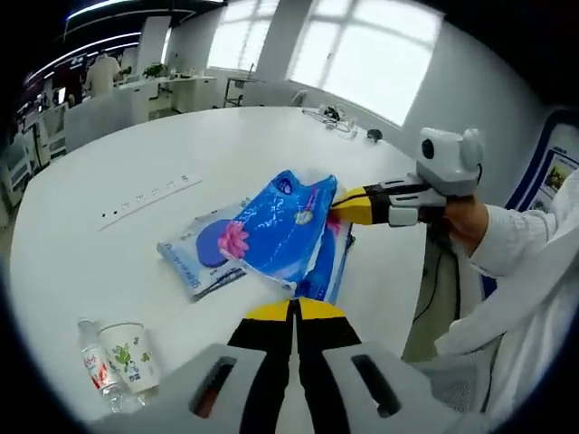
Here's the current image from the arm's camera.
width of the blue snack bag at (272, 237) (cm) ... 7.1
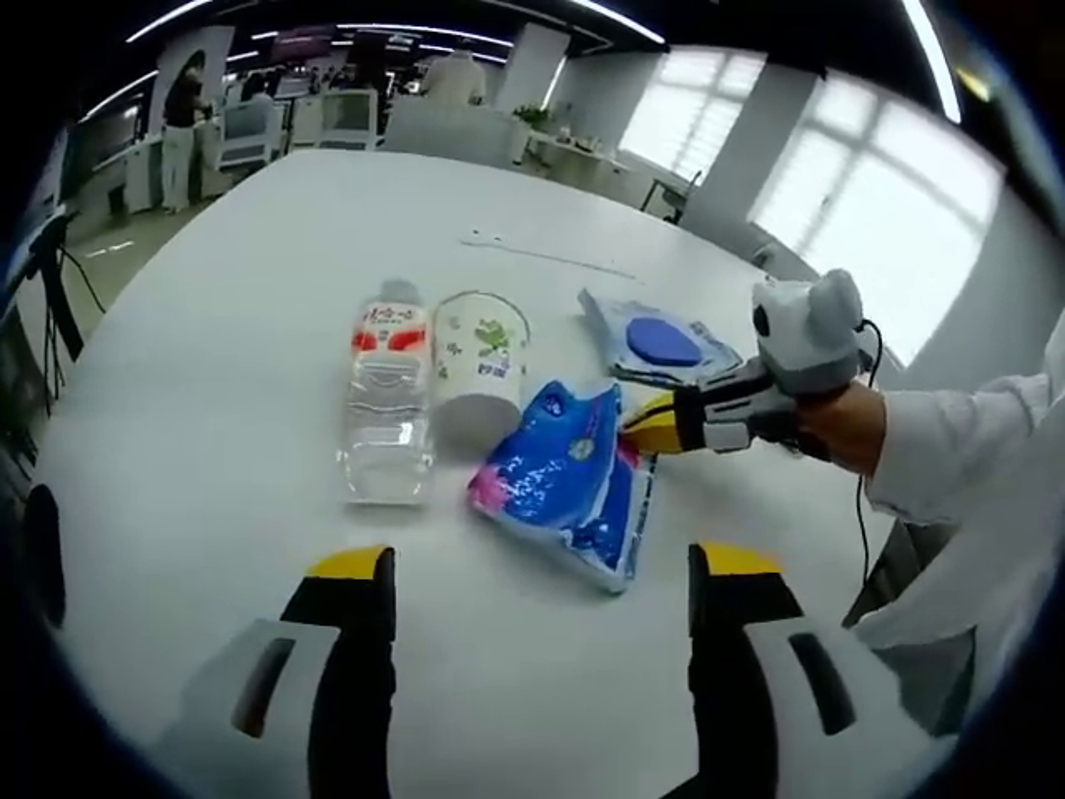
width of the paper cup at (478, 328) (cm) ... 5.3
